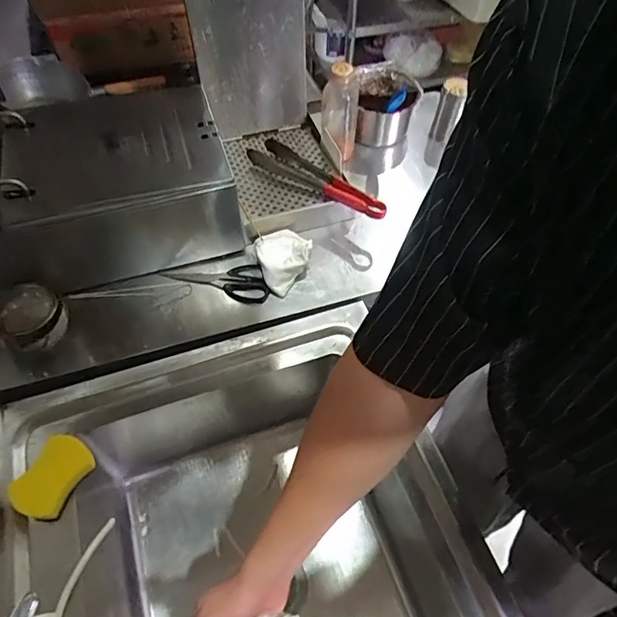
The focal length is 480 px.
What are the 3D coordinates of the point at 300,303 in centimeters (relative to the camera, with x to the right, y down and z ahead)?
(-1.3, -0.8, 78.0)

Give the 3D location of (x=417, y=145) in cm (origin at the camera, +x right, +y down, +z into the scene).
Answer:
(22.4, -33.6, 98.7)

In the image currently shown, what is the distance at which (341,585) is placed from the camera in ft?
2.618

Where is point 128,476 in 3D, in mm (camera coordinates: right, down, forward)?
(-315, 295, 839)

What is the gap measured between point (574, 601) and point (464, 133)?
1.717 ft

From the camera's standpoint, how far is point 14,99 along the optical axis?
940mm

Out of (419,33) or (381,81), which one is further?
(419,33)

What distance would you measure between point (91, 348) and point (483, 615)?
24.56 inches

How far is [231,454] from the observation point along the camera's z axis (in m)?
0.885

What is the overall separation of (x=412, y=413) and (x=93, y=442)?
516 mm

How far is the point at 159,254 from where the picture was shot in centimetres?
77.3

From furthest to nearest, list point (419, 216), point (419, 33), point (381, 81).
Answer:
point (419, 33) → point (381, 81) → point (419, 216)

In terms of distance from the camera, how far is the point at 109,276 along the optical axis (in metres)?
0.761

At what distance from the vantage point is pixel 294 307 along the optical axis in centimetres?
77.7

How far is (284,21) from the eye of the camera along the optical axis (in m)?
0.863

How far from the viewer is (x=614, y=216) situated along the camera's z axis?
339 millimetres

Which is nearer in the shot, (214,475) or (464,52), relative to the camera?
(214,475)

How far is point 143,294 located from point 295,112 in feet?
1.671

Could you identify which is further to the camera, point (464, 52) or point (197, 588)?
point (464, 52)

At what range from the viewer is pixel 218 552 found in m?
0.805

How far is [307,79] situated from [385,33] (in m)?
1.365

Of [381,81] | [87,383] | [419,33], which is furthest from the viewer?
[419,33]

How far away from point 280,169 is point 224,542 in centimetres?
67.3
